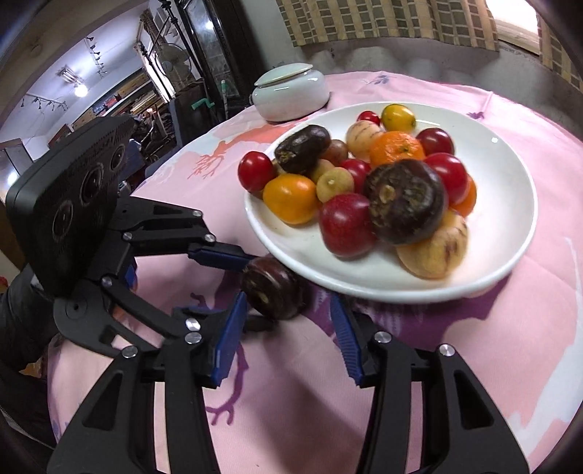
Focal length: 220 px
**If the dark fruit @ (407,194) were in the middle of the frame, which direction, left or right, would the camera turn to put the small red tomato @ (255,170) there instead? Answer in JSON.**
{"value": "left"}

**If a visual-servo error is the dark fruit @ (407,194)'s pixel position minus the small red tomato @ (255,170)'s, does the x part of that error point right or left? Answer in JSON.**
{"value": "right"}

**Assuming they are the same real size, which would fill less of this camera's frame, the small red tomato @ (255,170) or the dark fruit @ (407,194)? Answer in JSON.**
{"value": "the small red tomato"}

